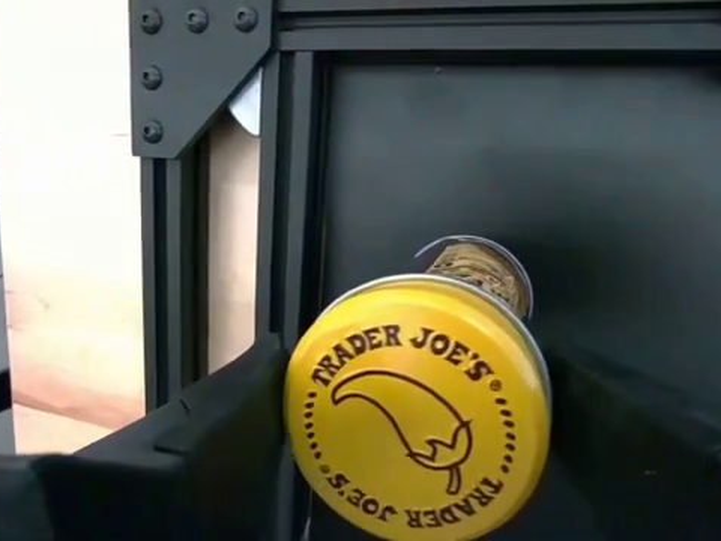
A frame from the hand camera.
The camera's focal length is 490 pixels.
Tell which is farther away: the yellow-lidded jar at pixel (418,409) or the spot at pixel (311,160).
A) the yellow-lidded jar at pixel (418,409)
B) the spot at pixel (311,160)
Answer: B
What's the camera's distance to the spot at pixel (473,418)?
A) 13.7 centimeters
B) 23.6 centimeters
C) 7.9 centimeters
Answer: C
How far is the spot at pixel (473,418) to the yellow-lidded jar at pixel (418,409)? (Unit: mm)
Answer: 9 millimeters
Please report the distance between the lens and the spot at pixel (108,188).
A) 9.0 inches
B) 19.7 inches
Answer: A
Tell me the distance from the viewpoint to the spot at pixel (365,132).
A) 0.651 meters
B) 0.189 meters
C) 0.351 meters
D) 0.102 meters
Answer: B
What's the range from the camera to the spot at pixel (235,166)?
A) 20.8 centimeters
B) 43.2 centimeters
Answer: A
